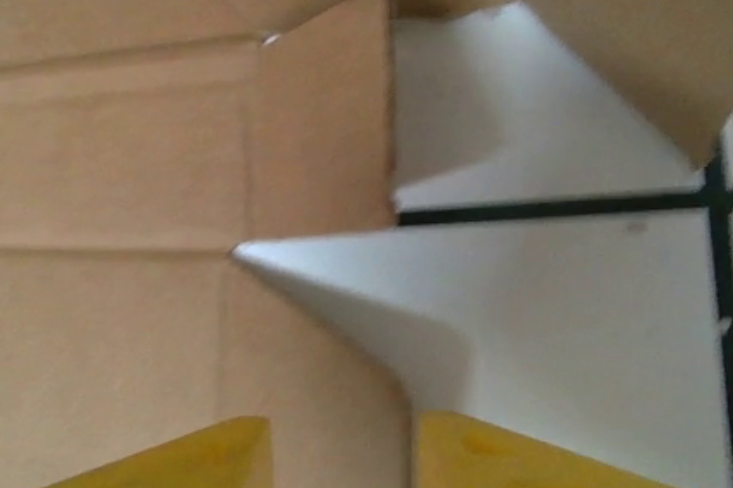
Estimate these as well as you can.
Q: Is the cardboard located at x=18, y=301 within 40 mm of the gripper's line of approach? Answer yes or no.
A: No
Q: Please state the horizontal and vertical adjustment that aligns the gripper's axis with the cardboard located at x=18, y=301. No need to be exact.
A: Left by 83 mm; down by 29 mm
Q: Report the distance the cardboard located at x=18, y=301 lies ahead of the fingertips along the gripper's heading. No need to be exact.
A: About 76 mm
